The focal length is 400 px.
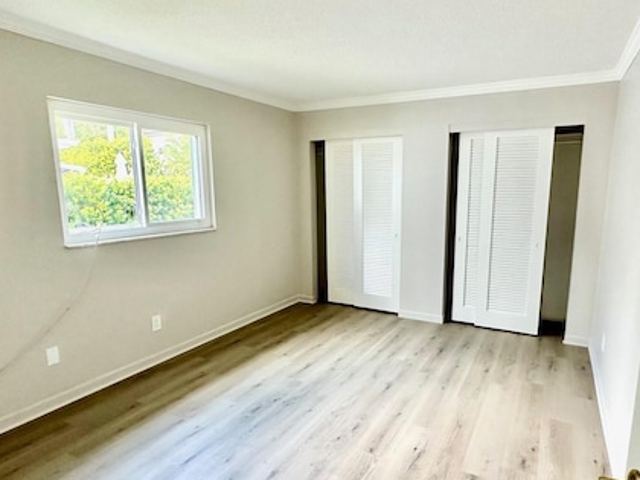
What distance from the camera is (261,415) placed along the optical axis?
2.59 metres

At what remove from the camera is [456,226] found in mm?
4031

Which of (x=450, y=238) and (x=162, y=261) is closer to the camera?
(x=162, y=261)

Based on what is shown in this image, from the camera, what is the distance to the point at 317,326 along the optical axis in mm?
4211

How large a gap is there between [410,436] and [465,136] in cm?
283

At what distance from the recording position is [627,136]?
248 cm

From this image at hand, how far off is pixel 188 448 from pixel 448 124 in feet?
11.3

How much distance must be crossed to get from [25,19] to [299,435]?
9.31 feet

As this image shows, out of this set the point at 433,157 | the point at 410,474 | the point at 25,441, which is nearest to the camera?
the point at 410,474

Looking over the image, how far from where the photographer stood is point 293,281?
16.4 feet

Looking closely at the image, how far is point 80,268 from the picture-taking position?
9.40 feet

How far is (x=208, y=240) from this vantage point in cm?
379

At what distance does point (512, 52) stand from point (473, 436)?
2.53 meters

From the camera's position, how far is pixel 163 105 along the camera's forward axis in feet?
11.0

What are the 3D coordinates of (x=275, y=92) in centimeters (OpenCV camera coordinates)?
(-42, -146, 414)

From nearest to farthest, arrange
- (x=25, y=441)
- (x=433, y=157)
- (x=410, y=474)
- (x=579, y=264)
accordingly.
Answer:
(x=410, y=474), (x=25, y=441), (x=579, y=264), (x=433, y=157)

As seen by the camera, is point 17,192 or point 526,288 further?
point 526,288

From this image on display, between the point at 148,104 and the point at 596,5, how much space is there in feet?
9.81

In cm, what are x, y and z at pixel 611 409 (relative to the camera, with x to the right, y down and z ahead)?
(165, 96, 208)

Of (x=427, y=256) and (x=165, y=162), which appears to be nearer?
(x=165, y=162)

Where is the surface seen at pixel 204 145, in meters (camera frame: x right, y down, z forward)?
(-0.99, -0.83, 3.72)

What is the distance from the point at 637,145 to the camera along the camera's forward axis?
209 cm

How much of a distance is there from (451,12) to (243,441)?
2.64m
